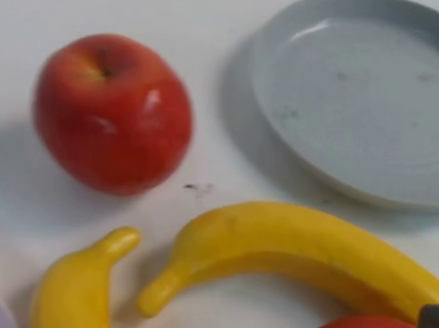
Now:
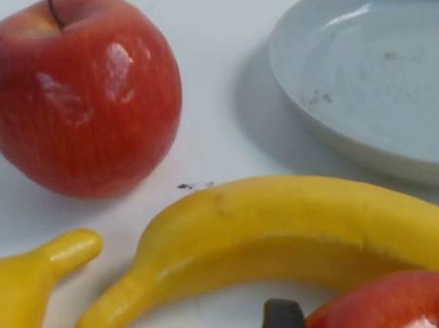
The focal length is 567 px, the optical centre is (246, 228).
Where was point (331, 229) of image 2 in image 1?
[307, 248]
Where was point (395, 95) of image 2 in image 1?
[345, 116]
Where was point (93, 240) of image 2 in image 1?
[134, 235]
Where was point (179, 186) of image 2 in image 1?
[185, 186]
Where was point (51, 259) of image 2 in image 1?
[108, 251]
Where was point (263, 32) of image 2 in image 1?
[241, 35]
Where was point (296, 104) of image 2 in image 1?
[275, 127]
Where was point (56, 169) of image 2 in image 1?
[109, 186]
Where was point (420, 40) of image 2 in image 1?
[366, 64]
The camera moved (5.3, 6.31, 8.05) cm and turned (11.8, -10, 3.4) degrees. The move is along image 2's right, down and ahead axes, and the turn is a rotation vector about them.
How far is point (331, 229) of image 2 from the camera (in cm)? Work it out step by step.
Same point in image 1: (307, 248)
Lens distortion: small
Without the rotation = (307, 248) rotated by (-11.8, 10, -3.4) degrees = (419, 364)
Disparity in y = 364 - 229 = 135 px
Pixels from centre = 364 - 228 = 136 px
Depth = (focal length × move down - pixels from centre × move ahead) / disparity = (567 × 6.31 - 136 × 8.05) / 135 = (3577.77 - 1094.8) / 135 = 2482.97 / 135 = 18.4 cm
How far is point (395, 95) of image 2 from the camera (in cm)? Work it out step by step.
Same point in image 1: (345, 116)
Lens distortion: small
Without the rotation = (345, 116) rotated by (-11.8, 10, -3.4) degrees = (445, 223)
Disparity in y = 223 - 95 = 128 px
Pixels from centre = 223 - 228 = -5 px
Depth = (focal length × move down - pixels from centre × move ahead) / disparity = (567 × 6.31 - (-5) × 8.05) / 128 = (3577.77 - (-40.25)) / 128 = 3618.02 / 128 = 28.3 cm
